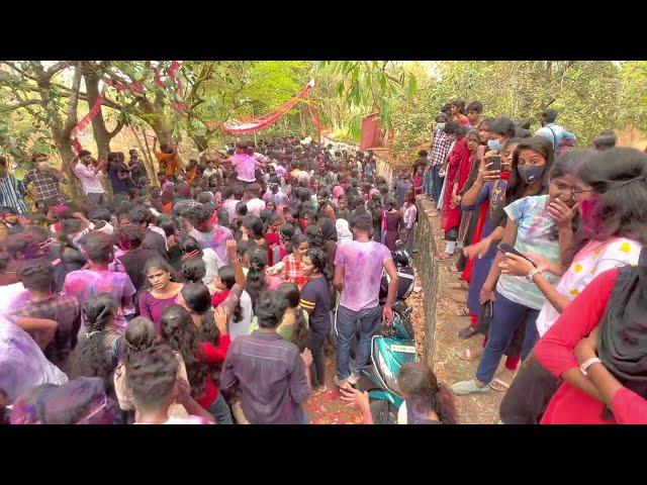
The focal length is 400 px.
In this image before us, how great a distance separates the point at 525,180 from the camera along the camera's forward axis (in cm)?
282

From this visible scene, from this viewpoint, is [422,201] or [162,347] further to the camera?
[422,201]

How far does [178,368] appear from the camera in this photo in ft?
6.95

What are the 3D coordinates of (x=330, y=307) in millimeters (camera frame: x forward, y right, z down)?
(4062, 68, 670)

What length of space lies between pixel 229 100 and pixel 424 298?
1014 cm

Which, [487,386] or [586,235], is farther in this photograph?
[487,386]

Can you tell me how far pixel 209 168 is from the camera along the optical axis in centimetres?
1017

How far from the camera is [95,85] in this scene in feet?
32.7

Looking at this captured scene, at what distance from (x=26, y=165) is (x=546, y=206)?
693 centimetres

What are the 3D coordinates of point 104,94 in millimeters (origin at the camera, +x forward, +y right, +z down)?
(9344, -5174, -3501)

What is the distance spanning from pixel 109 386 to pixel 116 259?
1744mm

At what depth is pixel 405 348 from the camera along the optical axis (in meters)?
4.37

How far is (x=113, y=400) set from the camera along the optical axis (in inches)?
88.5

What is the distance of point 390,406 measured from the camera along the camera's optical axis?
372 centimetres

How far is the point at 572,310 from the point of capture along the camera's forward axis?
1.56m

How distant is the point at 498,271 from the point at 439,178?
5.15 meters

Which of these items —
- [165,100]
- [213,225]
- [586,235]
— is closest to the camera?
[586,235]

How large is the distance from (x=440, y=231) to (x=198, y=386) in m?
5.28

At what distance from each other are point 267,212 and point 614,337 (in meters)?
4.43

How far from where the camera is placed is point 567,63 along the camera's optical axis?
9.98 meters

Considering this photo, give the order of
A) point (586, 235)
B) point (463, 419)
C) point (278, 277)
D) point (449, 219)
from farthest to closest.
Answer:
point (449, 219)
point (278, 277)
point (463, 419)
point (586, 235)

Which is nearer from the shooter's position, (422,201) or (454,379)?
(454,379)

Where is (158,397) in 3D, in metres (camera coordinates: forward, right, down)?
(1.89, -0.79, 0.74)
